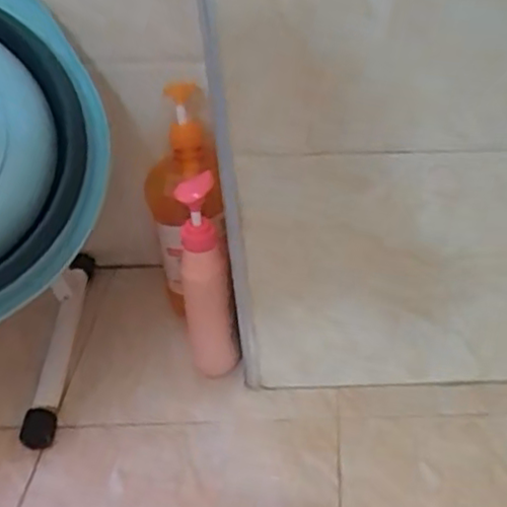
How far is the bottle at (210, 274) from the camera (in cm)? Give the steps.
Edge pixels: (191, 177), (218, 376)
True size ≈ 21.0 cm
Size in pixels = √((218 - 191)² + (376 - 177)²) = 201 px
Focal length ≈ 680 px
Depth = focal length · true size / size in pixels = 680 · 21.0 / 201 = 71.0 cm
